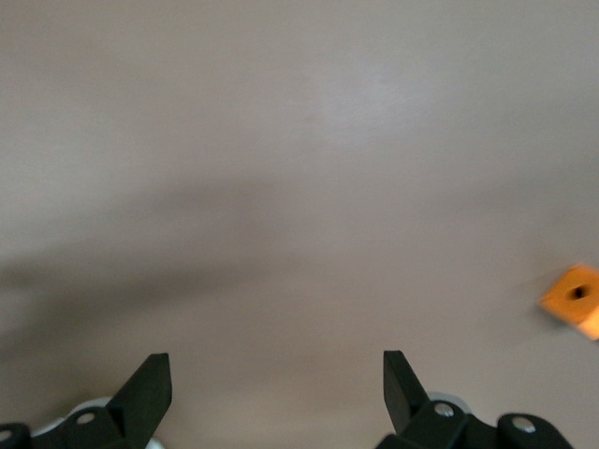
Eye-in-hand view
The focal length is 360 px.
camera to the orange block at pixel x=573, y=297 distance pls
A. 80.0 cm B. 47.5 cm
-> B
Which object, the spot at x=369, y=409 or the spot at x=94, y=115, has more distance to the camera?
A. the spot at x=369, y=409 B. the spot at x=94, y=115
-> A
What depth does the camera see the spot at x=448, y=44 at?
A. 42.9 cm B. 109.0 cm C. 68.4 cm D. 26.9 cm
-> A
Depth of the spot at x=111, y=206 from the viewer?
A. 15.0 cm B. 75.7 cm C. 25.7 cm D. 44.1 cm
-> D
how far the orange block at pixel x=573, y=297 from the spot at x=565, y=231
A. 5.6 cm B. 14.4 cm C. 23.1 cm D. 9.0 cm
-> D
